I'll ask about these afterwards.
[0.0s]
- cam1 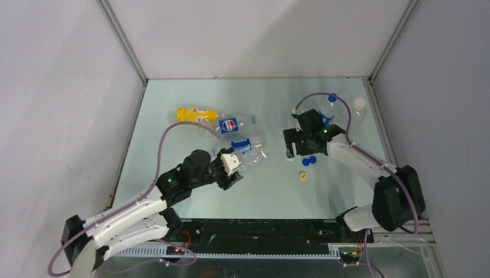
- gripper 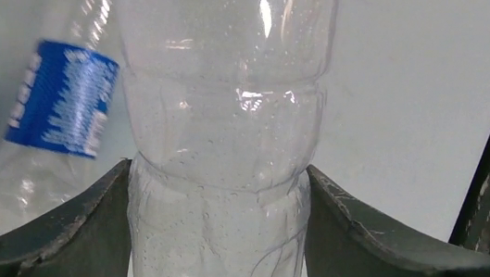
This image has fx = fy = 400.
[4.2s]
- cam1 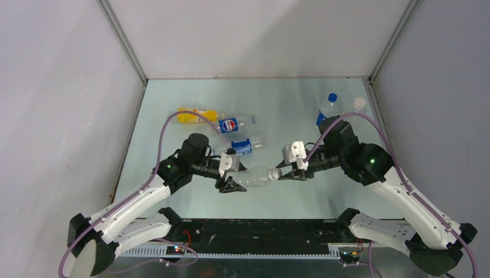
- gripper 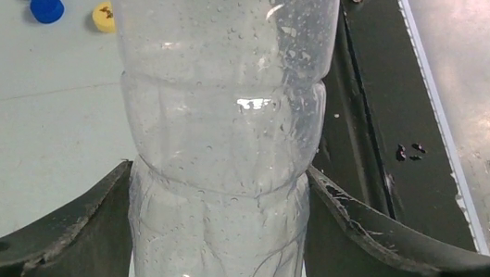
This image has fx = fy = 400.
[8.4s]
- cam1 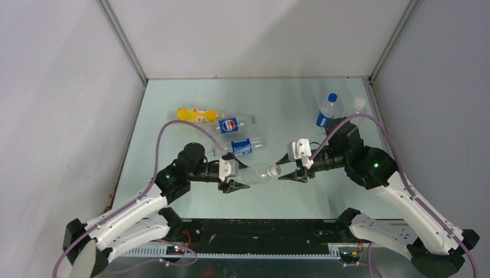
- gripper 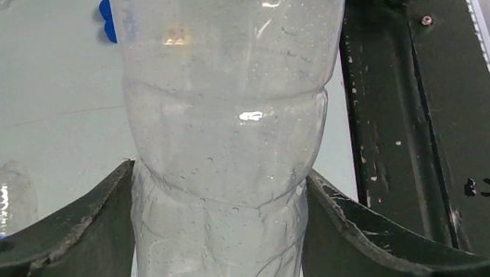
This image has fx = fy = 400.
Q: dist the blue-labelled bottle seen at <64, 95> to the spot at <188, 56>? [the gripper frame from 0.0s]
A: It comes to 194 millimeters.
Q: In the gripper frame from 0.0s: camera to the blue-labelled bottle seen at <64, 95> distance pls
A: Maybe 268 millimeters.
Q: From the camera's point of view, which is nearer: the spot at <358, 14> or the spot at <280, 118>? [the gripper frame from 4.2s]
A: It's the spot at <280, 118>.
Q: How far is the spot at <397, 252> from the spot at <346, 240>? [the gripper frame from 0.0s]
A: Roughly 20 millimeters in a straight line.
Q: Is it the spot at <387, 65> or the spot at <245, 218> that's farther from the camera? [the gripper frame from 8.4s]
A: It would be the spot at <387, 65>.
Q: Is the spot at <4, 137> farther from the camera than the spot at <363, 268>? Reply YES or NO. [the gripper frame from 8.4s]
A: YES
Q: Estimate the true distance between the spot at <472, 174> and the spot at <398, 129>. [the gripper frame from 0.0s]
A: Close to 56 millimeters.
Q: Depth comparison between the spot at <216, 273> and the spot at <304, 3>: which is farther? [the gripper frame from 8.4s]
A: The spot at <216, 273> is further.
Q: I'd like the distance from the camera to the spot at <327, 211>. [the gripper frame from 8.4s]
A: It's about 101 millimeters away.
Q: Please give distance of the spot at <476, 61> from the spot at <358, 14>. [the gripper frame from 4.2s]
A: My estimate is 119 millimeters.
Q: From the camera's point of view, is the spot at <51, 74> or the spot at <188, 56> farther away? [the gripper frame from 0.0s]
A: The spot at <51, 74> is the farther one.
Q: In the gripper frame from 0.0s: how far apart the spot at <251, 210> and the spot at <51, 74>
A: Close to 213 millimeters.
